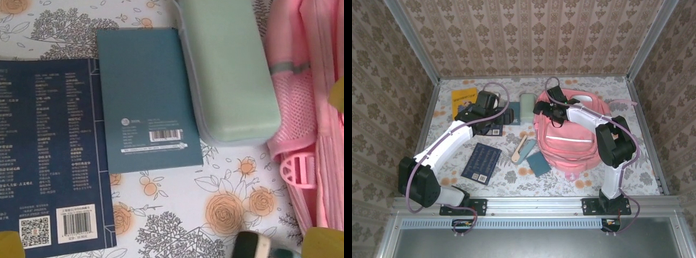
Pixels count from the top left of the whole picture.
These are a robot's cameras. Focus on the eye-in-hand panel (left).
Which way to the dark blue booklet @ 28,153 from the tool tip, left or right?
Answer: Left
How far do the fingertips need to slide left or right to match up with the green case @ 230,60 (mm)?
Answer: Right by 66 mm
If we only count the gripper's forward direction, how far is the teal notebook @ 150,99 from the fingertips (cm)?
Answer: About 20.0 cm
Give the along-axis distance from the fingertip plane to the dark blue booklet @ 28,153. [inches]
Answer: About 6.0 in
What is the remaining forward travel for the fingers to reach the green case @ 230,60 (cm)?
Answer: About 19.9 cm
